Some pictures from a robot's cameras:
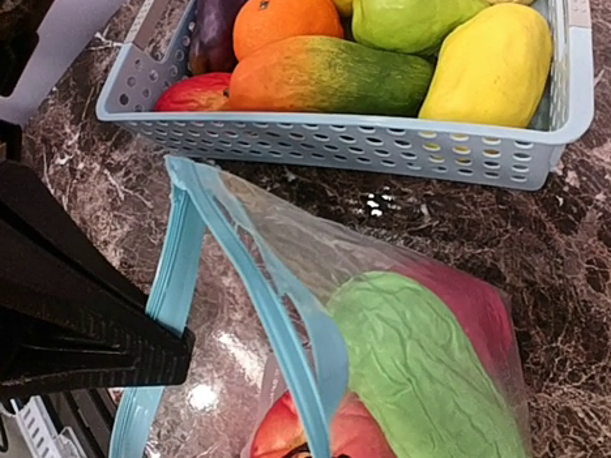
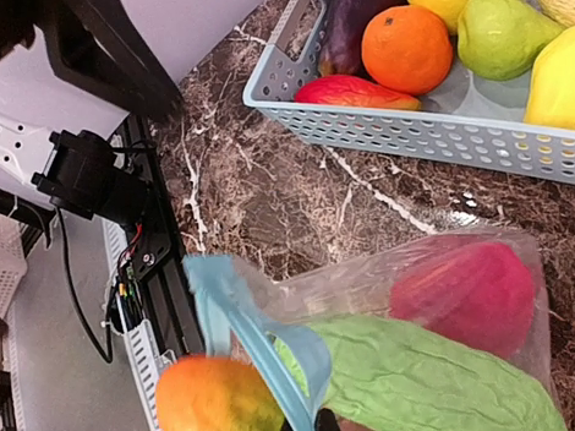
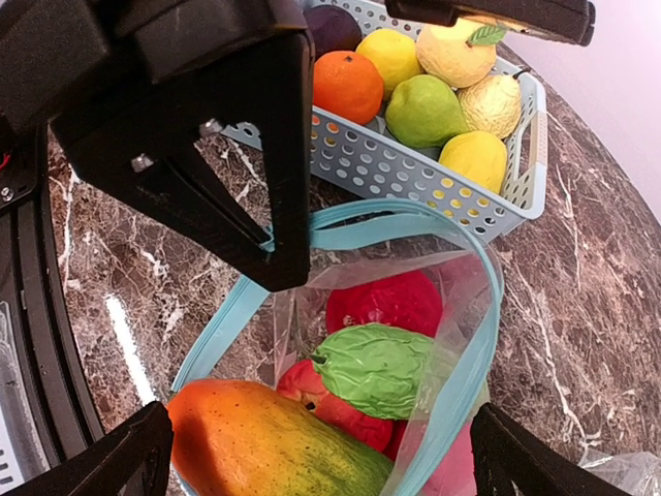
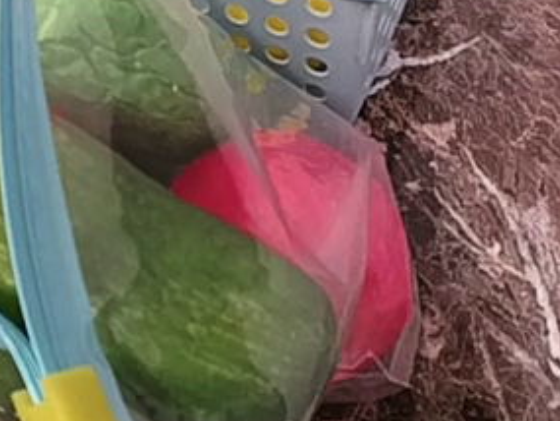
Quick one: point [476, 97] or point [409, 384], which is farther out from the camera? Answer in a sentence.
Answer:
Checking point [409, 384] against point [476, 97], the farther from the camera turns out to be point [476, 97].
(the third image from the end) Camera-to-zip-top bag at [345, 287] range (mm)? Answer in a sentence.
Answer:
The scene depth at the zip-top bag at [345, 287] is 312 mm.
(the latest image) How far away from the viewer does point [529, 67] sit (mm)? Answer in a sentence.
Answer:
From where the picture was taken, point [529, 67] is about 289 mm away.
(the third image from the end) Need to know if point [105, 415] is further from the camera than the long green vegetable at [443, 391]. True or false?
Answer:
True
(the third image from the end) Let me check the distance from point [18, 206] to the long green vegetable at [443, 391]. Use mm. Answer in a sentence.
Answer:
Point [18, 206] and the long green vegetable at [443, 391] sit about 744 mm from each other.
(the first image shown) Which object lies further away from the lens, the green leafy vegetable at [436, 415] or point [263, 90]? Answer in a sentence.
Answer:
Between point [263, 90] and the green leafy vegetable at [436, 415], the one that lies farther from the camera is point [263, 90].
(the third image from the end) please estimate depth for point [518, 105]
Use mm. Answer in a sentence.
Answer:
Seen from the camera, point [518, 105] lies at a depth of 282 mm.
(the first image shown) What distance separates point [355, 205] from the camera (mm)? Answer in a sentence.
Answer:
As far as I can tell, point [355, 205] is 277 mm from the camera.
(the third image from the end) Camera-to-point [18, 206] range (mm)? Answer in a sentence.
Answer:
The distance between the lens and point [18, 206] is 642 mm.
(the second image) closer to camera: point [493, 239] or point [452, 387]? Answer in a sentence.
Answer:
Between point [493, 239] and point [452, 387], the one more in the foreground is point [452, 387].
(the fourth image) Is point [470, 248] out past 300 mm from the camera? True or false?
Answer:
False
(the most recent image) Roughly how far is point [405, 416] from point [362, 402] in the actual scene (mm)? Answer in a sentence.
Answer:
Point [405, 416] and point [362, 402] are 15 mm apart.
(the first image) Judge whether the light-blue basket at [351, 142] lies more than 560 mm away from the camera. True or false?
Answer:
False
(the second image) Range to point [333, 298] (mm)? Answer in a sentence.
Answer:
The distance from the camera to point [333, 298] is 311 mm.
